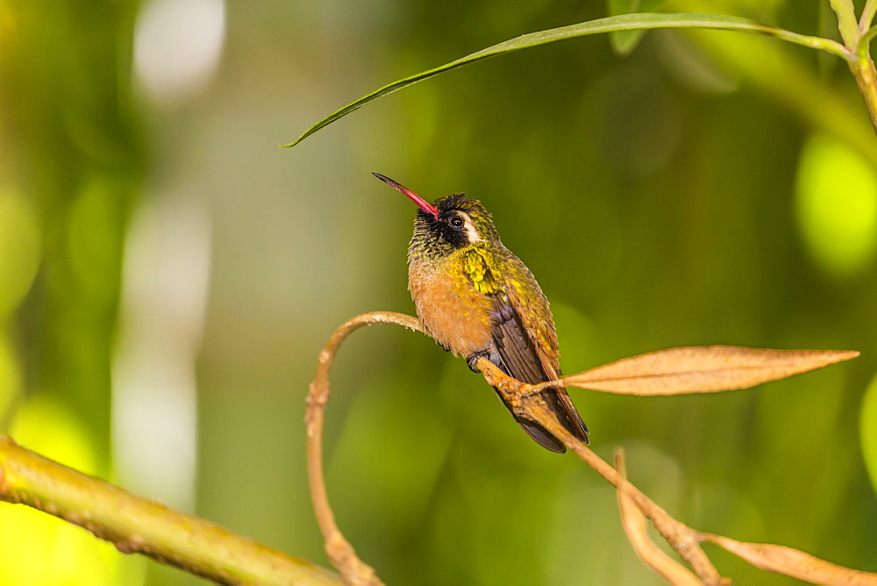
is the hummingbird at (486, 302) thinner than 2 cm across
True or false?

false

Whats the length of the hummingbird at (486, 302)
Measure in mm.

98 mm

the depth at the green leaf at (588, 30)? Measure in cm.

22.2 cm

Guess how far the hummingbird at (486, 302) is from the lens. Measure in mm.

264 mm

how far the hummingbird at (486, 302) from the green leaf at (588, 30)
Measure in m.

0.081 m

